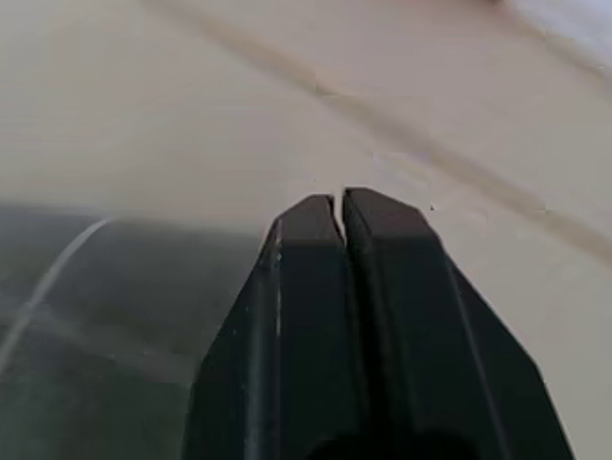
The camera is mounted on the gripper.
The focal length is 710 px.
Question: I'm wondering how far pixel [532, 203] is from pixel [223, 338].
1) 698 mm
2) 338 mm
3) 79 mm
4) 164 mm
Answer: 4)

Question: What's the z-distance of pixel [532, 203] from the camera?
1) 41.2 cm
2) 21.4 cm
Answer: 2)

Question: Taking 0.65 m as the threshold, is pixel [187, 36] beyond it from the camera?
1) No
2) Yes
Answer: 1)

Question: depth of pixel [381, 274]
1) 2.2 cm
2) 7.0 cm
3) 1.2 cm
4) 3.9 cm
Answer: 2)

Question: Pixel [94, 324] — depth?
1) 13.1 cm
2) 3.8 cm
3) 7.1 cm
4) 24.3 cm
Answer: 1)

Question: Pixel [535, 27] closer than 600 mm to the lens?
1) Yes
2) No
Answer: 1)

